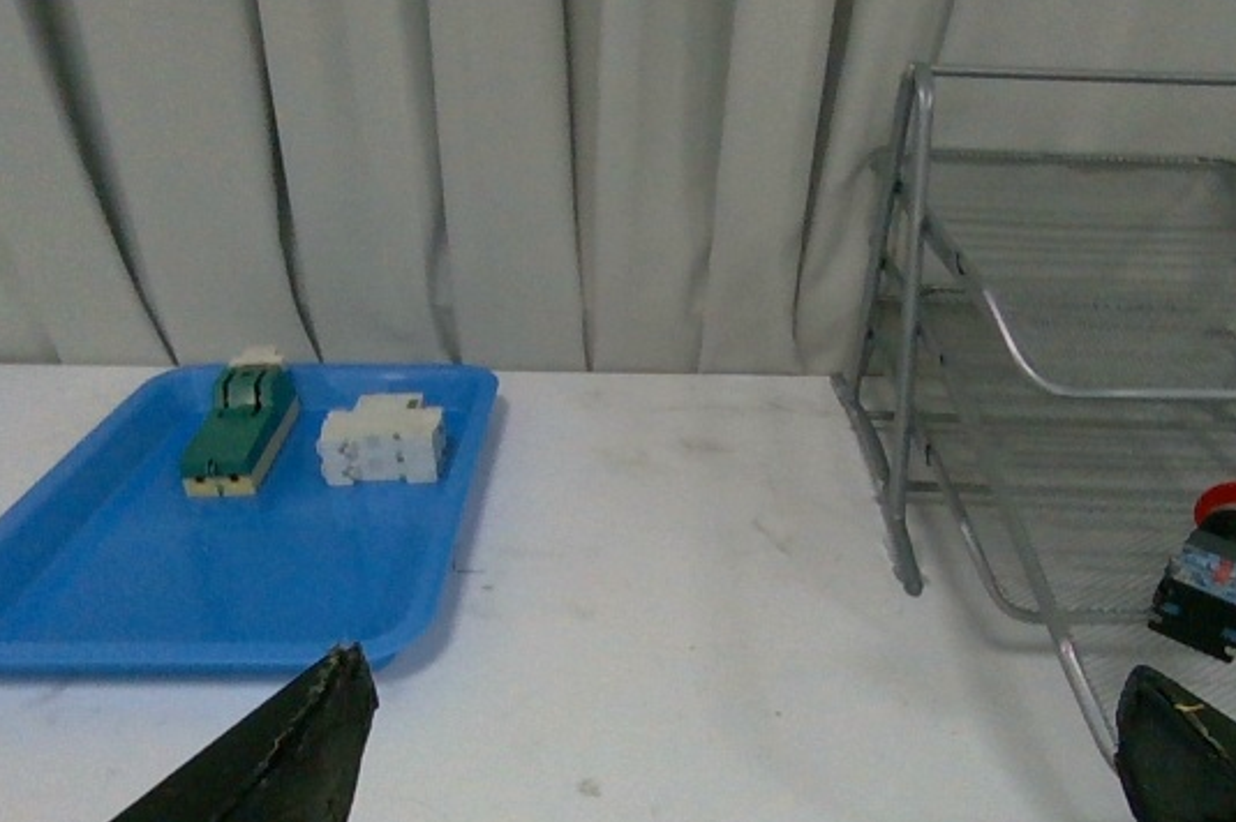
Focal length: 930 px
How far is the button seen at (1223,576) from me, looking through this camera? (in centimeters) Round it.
Approximately 35 cm.
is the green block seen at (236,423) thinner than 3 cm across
No.
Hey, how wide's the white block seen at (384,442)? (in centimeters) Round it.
It's about 8 cm across.
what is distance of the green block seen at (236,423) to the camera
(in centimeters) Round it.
Its depth is about 63 cm.
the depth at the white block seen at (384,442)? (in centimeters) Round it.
Estimated at 61 cm.
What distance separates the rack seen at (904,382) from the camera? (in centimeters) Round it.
Around 56 cm.
